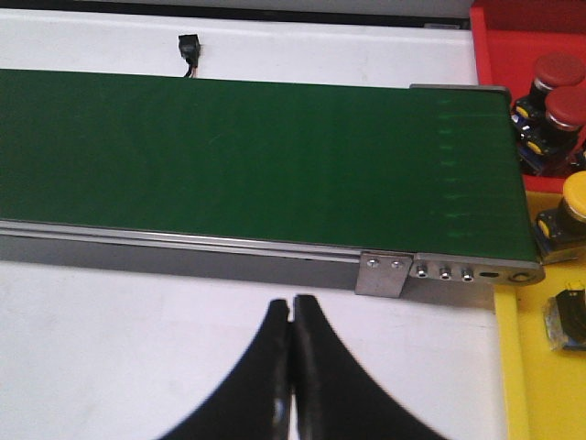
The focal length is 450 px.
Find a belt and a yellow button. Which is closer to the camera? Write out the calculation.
Belt: pixel (255, 157), depth ~ 33.6 cm
Yellow button: pixel (577, 194), depth ~ 29.7 cm
Compare the depths: 29.7 < 33.6
Answer: yellow button
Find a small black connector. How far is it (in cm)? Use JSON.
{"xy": [189, 44], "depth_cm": 48.9}
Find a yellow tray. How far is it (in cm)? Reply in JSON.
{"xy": [541, 366], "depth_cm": 31.3}
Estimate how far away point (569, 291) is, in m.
0.301
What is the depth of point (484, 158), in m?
0.325
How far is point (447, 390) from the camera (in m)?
0.311
